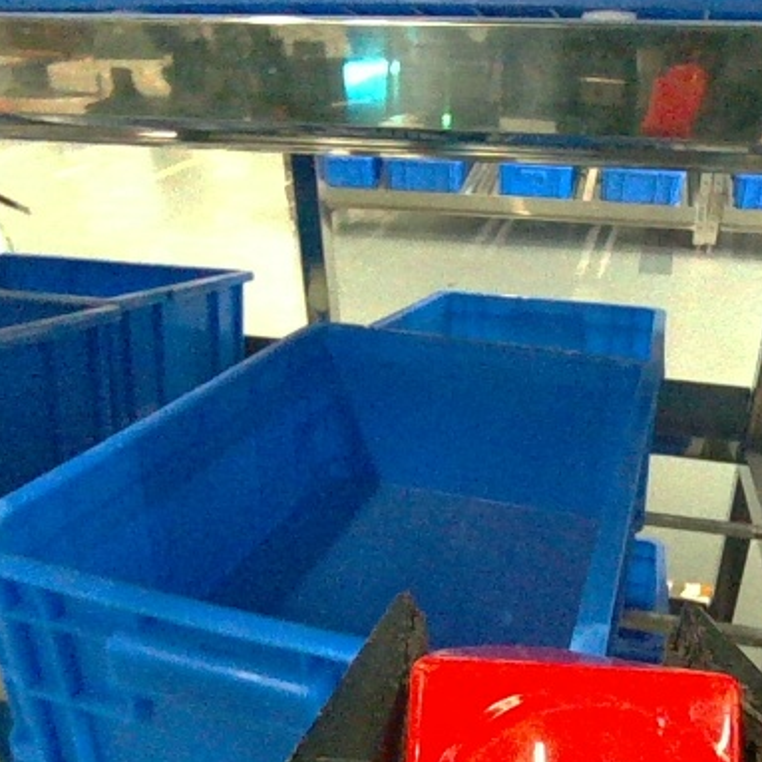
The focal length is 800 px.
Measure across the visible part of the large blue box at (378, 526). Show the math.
Actual size ≈ 45.9 cm
Edge pixels: (11, 696), (656, 399)
Size in pixels = √((656 - 11)² + (696 - 399)²) = 710 px
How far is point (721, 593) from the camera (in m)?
1.251
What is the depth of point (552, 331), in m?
1.141
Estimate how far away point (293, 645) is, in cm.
32.6
